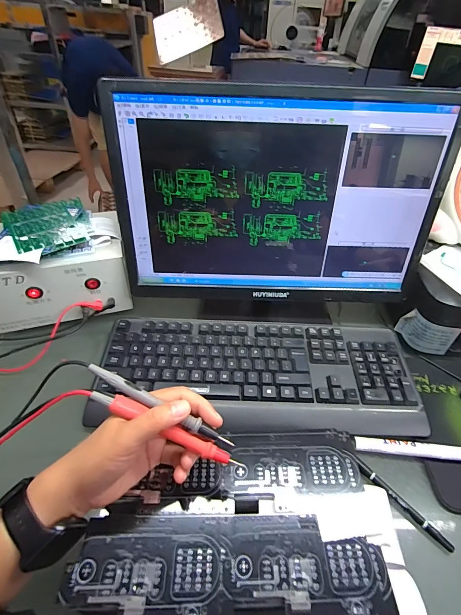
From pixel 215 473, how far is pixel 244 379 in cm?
13.8

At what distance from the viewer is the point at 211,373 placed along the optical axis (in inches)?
17.78

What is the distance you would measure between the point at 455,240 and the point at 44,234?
0.644 m

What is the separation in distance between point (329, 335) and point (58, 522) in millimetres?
383

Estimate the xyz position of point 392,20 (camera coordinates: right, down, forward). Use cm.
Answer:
(109.5, -193.9, 197.0)

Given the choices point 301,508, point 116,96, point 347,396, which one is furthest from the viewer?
point 347,396

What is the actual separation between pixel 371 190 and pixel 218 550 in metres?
0.435

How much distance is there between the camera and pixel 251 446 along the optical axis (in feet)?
1.133

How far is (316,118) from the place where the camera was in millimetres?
364

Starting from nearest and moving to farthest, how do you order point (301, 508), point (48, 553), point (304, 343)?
point (48, 553) → point (301, 508) → point (304, 343)

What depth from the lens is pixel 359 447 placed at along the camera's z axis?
410 millimetres

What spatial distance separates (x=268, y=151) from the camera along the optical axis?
2.783 feet

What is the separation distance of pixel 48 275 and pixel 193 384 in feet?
0.874

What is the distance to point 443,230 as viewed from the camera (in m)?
0.508

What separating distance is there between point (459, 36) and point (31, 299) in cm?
272.3

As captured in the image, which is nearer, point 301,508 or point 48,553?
point 48,553

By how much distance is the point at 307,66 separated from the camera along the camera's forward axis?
88.42 inches

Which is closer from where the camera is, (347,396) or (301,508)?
(301,508)

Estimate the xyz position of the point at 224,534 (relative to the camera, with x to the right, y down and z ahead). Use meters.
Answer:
(-0.005, 0.190, 0.294)

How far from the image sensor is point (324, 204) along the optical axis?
42.9 cm

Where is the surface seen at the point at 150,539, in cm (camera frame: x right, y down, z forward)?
(-6.6, 19.1, 29.0)

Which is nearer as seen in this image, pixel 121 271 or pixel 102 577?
pixel 102 577

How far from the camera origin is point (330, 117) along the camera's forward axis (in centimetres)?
36.4
